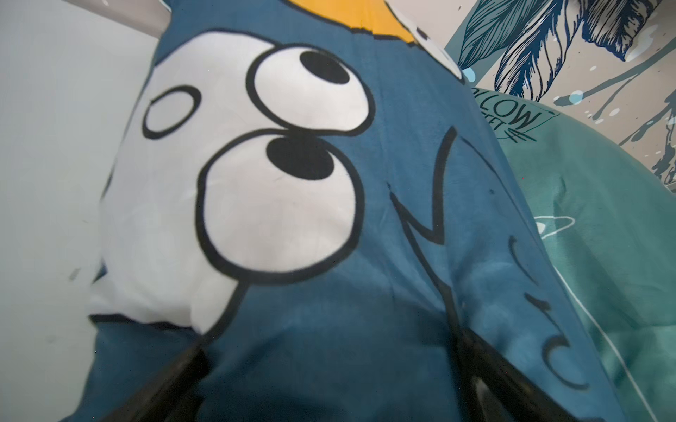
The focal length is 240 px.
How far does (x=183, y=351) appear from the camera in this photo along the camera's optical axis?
8.2 cm

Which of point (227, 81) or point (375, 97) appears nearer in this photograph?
point (227, 81)

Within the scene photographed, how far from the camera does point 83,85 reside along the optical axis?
0.748 feet

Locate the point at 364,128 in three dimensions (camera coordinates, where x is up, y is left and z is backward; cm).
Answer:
(3.8, -1.4, -12.2)

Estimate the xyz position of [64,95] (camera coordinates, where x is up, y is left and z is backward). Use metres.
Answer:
(0.096, 0.250, -0.217)

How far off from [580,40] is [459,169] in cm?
38.3

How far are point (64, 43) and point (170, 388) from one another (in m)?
0.35

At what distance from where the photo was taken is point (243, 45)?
122 millimetres

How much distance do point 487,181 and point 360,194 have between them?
8.0cm

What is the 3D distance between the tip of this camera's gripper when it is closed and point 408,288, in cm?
3.5

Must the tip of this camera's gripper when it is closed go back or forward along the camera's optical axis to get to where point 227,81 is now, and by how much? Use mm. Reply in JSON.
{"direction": "forward", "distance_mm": 18}

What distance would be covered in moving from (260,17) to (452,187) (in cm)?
13.7

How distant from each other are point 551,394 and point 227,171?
5.85 inches

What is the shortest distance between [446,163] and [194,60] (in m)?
0.14

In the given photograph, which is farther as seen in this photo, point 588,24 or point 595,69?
point 595,69

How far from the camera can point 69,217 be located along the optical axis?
178mm

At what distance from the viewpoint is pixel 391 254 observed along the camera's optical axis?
0.327 feet

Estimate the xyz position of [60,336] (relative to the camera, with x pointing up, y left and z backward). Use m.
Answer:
(-0.076, 0.174, -0.149)

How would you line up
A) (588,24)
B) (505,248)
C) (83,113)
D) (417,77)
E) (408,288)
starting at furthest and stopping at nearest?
(588,24) → (83,113) → (417,77) → (505,248) → (408,288)

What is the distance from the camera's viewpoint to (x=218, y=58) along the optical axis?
11.8 cm

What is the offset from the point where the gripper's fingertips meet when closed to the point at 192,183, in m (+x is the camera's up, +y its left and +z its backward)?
(0.060, 0.059, -0.001)

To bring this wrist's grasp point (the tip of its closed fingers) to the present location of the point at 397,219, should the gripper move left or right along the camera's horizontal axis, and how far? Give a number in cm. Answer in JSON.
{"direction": "right", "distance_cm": 2.8}

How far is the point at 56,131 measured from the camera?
7.89 inches

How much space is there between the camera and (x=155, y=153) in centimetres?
10.4

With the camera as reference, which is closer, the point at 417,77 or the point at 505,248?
the point at 505,248

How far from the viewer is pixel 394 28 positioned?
17.2 cm

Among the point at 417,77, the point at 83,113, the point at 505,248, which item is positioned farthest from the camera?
the point at 83,113
